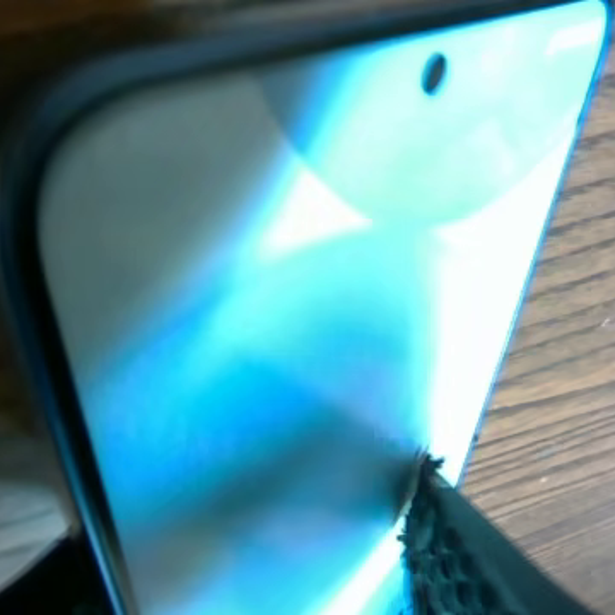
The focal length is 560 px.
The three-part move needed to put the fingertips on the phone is 0 cm to the right, 6 cm up and 1 cm back.
